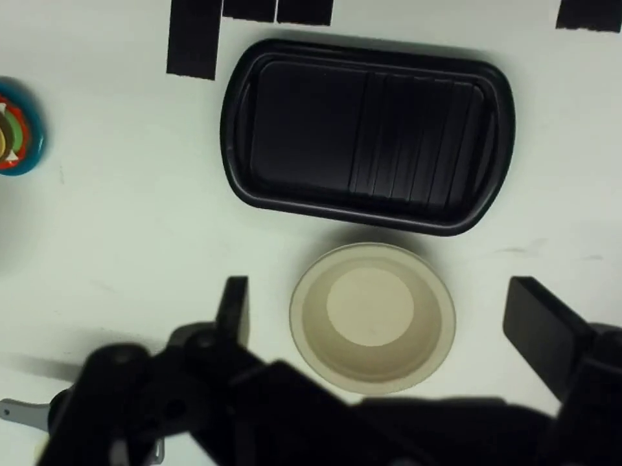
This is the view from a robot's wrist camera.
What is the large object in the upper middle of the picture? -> A black tray
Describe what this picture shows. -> A robot gripper is seen from above a white surface with a black rectangular tray, a cream bowl and a colourful round object at the left edge.
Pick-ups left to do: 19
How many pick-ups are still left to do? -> There are 19 pick-ups left to do.
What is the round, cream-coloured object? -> It is a bowl.
I'd like the distance from the camera to the spot at (373,317). In millimeters, please. -> It's 496 millimetres away.
